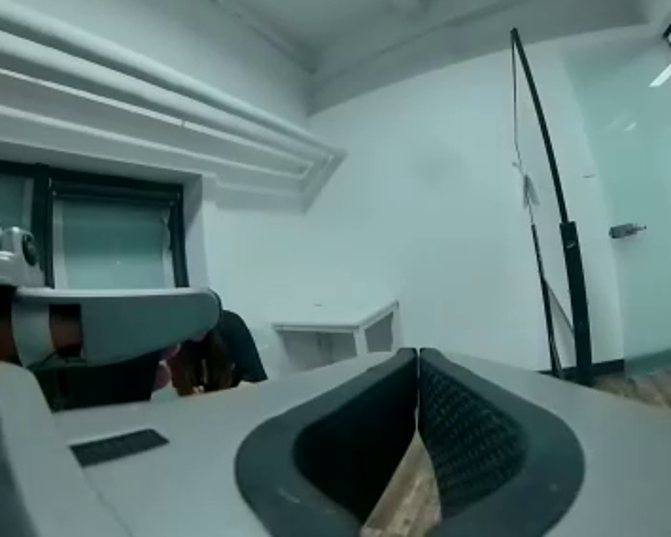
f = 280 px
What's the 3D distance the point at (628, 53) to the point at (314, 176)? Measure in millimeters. Approximately 2822 millimeters.
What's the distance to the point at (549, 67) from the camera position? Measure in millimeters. It's roughly 1312 millimeters from the lens.
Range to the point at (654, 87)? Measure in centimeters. 88 centimeters from the camera.
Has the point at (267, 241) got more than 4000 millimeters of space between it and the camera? No
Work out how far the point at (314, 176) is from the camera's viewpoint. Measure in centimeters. Around 261 centimeters.
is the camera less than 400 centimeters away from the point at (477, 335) Yes
